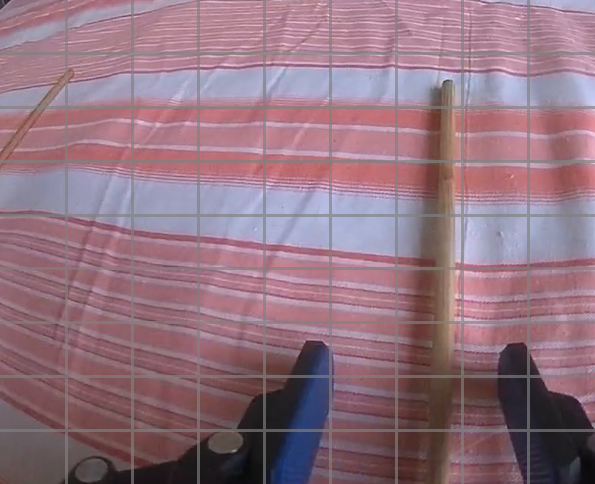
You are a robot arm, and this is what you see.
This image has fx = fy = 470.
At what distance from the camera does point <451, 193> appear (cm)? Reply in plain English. Estimated at 15.9 cm.
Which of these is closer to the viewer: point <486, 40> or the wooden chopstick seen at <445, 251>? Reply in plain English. The wooden chopstick seen at <445, 251>, by the look of it.
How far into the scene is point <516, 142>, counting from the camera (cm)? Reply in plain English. Maybe 16.7 cm.
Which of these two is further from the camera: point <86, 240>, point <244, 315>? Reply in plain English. Point <86, 240> is more distant.
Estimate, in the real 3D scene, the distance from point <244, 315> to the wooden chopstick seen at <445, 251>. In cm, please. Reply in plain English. That's roughly 6.8 cm.
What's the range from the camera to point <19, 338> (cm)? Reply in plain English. Close to 16.5 cm.
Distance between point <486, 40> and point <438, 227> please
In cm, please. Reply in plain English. Estimated: 12.8 cm.
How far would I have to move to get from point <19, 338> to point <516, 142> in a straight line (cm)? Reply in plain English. Looks like 21.6 cm.
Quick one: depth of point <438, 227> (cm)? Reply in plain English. The camera is 15.2 cm from point <438, 227>.
